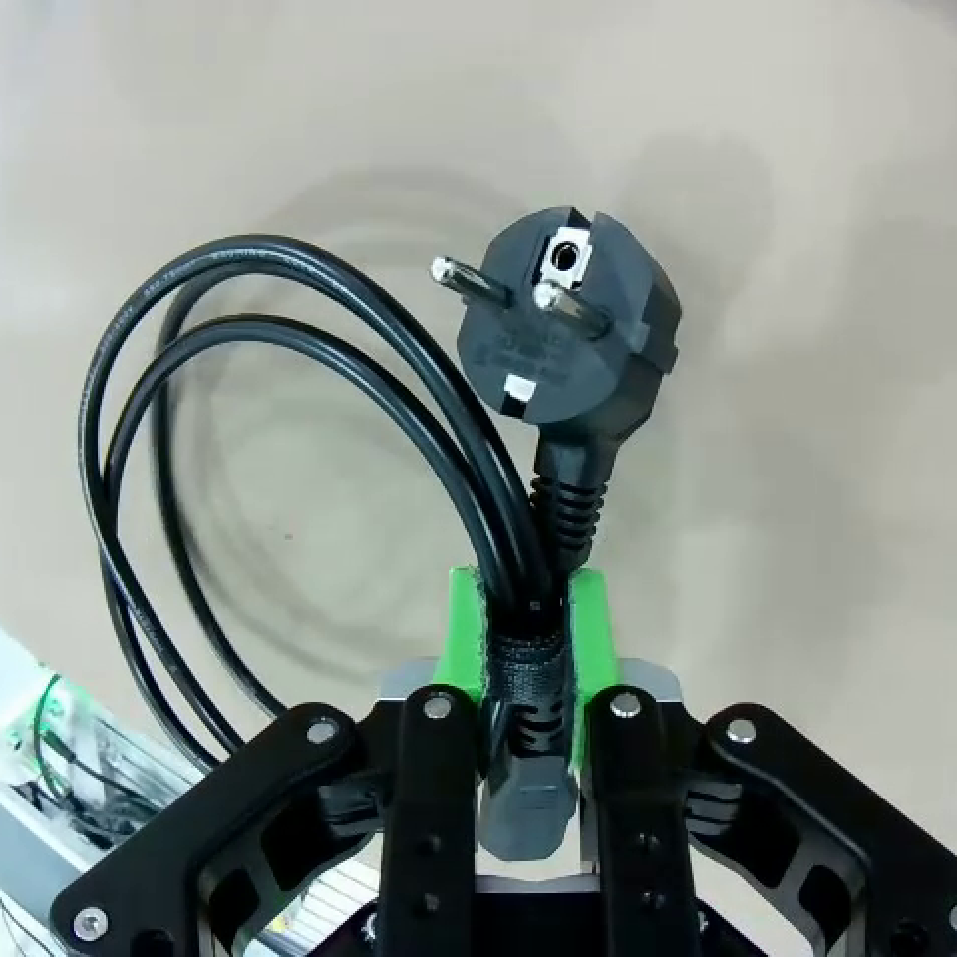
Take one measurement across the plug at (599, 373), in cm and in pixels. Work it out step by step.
True size: about 3.4 cm
Edge pixels: (508, 415), (673, 340)
Apparent size = sqrt((673 - 508)^2 + (415 - 340)^2) = 181 px
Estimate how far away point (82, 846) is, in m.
0.609
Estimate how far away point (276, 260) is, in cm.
14.5
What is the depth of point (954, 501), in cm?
15.5
